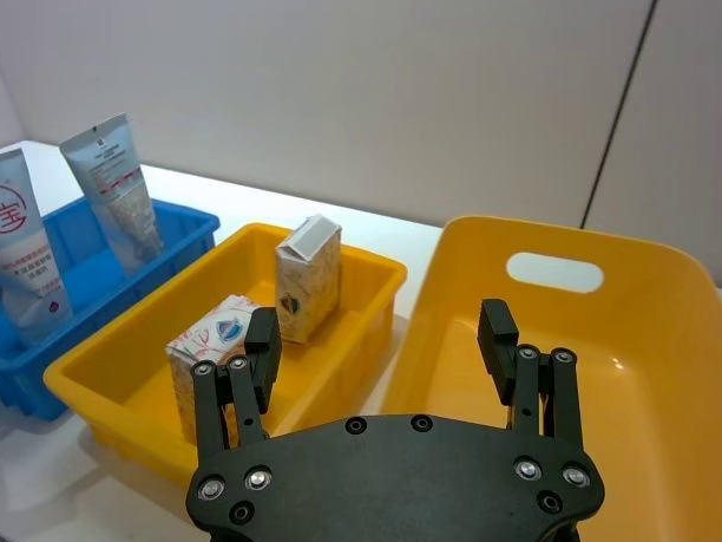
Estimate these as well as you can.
Could you estimate how far point (412, 423) is from the camera? (Unit: meters)
0.123m

Can you see whether point (563, 141) or point (426, 207) is farther from the camera?
Point (426, 207)

what is distance of point (381, 57) to the camera
(Unit: meters)
0.542m

How far from point (381, 57) is point (140, 87)? (Unit: meters)
0.396m

the depth at point (52, 508)? (Unit: meters)
0.316m

Can you tell how far point (707, 63) is from the camera? (Unit: meters)
0.423m

How far does point (140, 87) lie from the point of view of this shot? (Unit: meters)
0.703m

